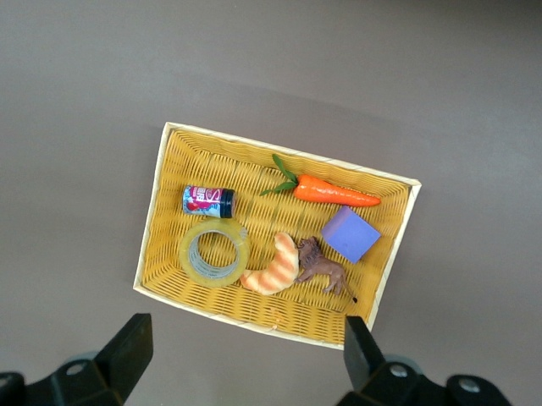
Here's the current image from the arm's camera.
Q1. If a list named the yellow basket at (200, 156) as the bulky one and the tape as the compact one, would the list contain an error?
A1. no

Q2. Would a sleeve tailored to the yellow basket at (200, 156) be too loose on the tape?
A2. yes

